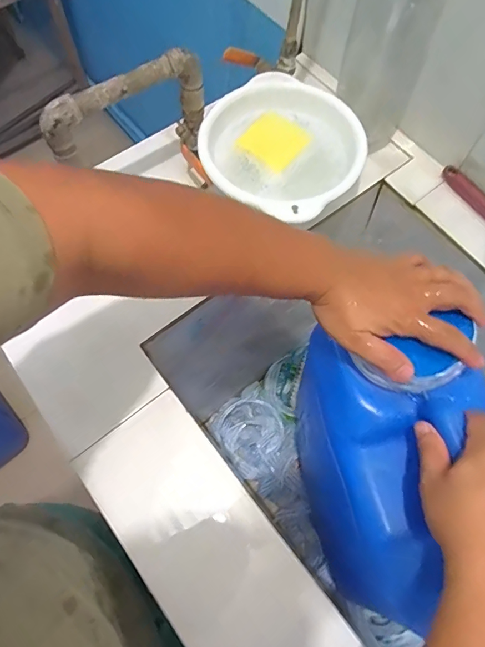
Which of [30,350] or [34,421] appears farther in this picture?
[34,421]

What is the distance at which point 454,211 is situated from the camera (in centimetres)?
61.1

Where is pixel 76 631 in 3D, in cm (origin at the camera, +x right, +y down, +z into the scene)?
(-12.2, 22.6, 32.4)

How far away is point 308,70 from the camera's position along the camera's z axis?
70.9 centimetres

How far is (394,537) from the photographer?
0.396m

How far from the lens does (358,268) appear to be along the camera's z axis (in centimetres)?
40.7

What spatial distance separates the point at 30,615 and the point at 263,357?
615 mm

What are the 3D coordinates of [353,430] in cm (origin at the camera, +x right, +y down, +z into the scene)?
(11.4, 11.0, 45.6)

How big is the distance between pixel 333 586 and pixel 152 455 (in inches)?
18.86

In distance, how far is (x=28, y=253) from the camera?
8.38 inches

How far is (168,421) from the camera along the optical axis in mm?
491

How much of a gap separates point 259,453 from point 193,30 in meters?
1.671

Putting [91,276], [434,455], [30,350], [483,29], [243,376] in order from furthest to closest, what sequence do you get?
[243,376] → [483,29] → [30,350] → [434,455] → [91,276]

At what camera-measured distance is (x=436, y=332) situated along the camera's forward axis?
0.388 meters

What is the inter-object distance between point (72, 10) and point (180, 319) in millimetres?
1748

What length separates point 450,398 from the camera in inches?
16.76

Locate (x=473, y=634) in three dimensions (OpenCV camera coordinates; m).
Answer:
(0.139, 0.188, 0.266)

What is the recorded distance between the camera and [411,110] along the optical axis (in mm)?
655

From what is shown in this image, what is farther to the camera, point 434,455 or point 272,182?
point 272,182

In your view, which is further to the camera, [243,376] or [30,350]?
[243,376]

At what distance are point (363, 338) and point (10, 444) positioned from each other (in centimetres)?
119.6

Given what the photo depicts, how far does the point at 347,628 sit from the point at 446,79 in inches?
27.00

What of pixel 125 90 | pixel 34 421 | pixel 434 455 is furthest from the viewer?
pixel 34 421
